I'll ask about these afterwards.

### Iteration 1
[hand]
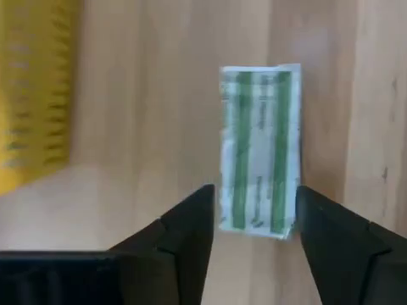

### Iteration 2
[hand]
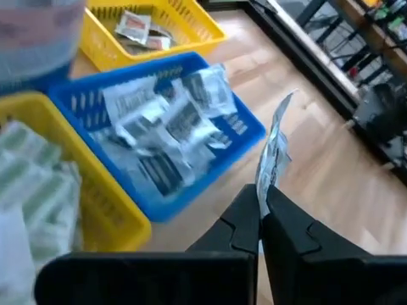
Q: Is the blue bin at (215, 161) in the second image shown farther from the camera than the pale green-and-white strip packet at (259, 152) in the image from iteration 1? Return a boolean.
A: true
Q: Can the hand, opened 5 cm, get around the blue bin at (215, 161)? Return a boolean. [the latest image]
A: false
